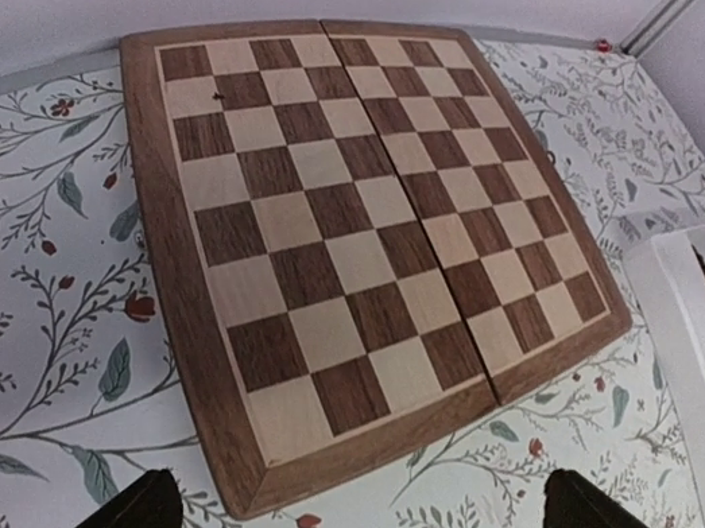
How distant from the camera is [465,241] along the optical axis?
26.2 centimetres

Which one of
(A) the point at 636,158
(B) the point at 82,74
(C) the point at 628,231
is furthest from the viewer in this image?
(A) the point at 636,158

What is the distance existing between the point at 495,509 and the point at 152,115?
29.3cm

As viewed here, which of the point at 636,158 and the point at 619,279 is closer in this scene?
the point at 619,279

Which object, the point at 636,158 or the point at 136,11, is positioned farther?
the point at 636,158

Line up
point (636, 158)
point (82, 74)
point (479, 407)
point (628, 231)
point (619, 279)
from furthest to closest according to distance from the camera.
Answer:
point (636, 158) > point (628, 231) > point (619, 279) > point (82, 74) > point (479, 407)

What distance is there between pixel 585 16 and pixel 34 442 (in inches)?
27.98

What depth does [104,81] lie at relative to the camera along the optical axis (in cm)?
25.8

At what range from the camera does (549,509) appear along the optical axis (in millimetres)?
90

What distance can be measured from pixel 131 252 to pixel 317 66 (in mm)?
166

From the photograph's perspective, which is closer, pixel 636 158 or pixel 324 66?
pixel 324 66

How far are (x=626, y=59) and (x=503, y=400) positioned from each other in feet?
1.926

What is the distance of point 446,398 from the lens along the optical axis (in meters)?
0.218

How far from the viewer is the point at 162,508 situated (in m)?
0.086

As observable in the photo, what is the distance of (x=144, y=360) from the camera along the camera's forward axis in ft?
0.667

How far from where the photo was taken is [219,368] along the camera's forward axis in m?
0.190

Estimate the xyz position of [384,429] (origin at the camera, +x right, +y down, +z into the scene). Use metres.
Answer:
(0.015, 0.076, 0.202)

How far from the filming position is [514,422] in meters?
0.253

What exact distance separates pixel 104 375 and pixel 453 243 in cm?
19.9

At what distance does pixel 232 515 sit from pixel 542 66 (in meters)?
0.486

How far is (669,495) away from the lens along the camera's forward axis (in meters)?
0.267

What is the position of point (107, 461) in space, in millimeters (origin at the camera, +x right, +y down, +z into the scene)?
(-113, 90, 178)

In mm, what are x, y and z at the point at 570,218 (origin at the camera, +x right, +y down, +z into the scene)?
(157, -33, 305)
